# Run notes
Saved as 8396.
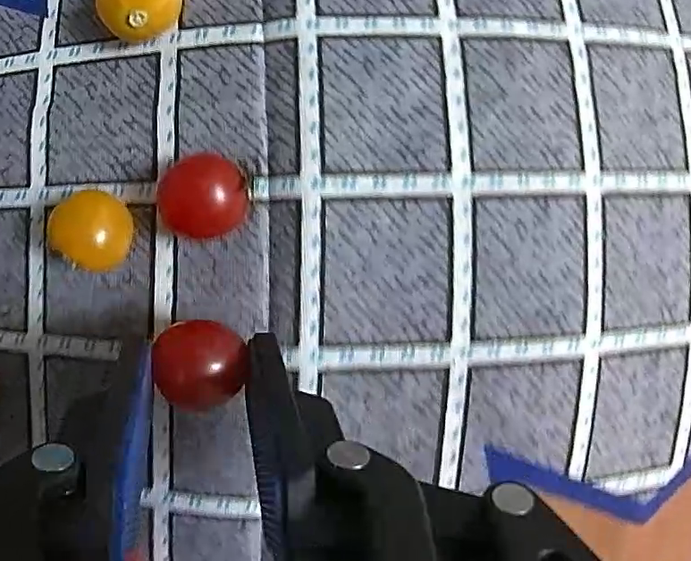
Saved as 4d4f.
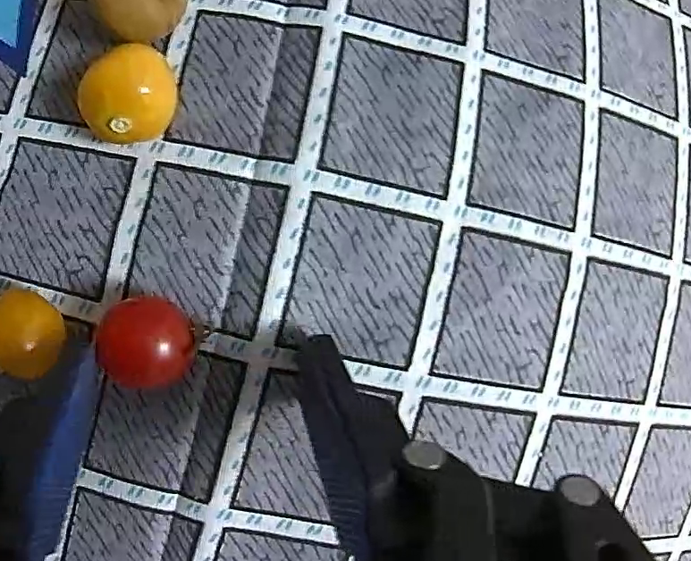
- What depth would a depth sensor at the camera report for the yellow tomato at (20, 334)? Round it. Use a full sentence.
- The estimated depth of the yellow tomato at (20, 334) from the camera is 4 inches.
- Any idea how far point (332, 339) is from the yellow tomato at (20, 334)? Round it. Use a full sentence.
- The vector from point (332, 339) to the yellow tomato at (20, 334) has a length of 3 inches.
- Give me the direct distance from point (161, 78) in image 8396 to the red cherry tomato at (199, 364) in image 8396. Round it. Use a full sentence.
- The direct distance between point (161, 78) in image 8396 and the red cherry tomato at (199, 364) in image 8396 works out to 3 inches.
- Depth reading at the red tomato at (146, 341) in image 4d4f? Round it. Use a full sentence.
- From where the picture was taken, the red tomato at (146, 341) in image 4d4f is about 4 inches away.
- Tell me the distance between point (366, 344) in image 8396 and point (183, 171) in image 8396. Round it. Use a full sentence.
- A string stretched from point (366, 344) in image 8396 to point (183, 171) in image 8396 would measure 2 inches.
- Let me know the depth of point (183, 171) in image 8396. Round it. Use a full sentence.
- From where the picture was taken, point (183, 171) in image 8396 is about 4 inches away.
